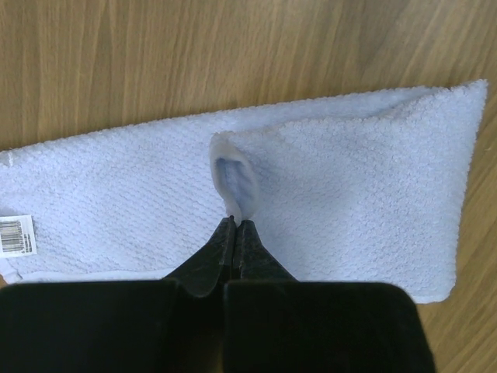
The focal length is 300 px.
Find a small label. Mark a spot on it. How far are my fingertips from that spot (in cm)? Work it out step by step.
Where the fingertips would meet: pixel (238, 224), depth ≈ 14.9 cm
Small label: pixel (15, 234), depth ≈ 22.1 cm
Ahead = object depth - fingertip depth = 22.1 - 14.9 = 7.2 cm
Right of the fingertips ≈ -16.7 cm
Down from the fingertips ≈ 1.6 cm
Total distance = √(ahead² + right² + down²) = √(7.2² + (-16.7)² + 1.6²) = 18.3 cm
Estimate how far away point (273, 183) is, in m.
0.16
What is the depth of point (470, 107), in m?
0.14
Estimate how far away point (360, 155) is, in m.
0.15
